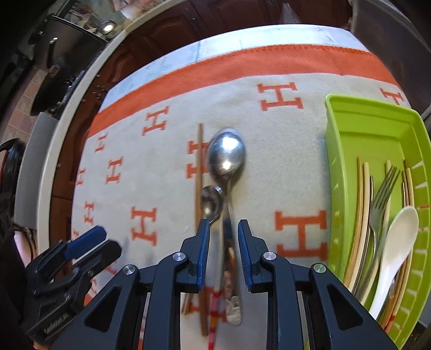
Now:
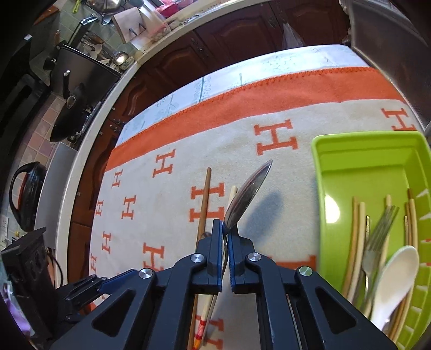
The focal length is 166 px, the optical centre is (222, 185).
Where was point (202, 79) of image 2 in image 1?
[198, 43]
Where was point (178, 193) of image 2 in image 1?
[173, 148]
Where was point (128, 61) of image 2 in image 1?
[115, 29]
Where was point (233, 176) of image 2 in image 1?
[237, 129]
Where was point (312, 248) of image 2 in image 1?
[322, 203]
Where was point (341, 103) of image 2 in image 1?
[343, 76]
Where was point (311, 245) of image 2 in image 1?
[321, 199]
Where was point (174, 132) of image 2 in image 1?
[168, 90]
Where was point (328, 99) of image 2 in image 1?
[330, 70]
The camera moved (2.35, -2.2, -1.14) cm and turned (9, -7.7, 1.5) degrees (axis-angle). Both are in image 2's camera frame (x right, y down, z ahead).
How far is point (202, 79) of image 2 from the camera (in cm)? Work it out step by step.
Same point in image 1: (198, 43)
Lens distortion: too large to triangulate
Estimated depth ≈ 31.1 cm
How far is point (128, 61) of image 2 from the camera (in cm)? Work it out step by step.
Same point in image 1: (115, 29)
Lens distortion: too large to triangulate
Estimated depth ≈ 66.5 cm
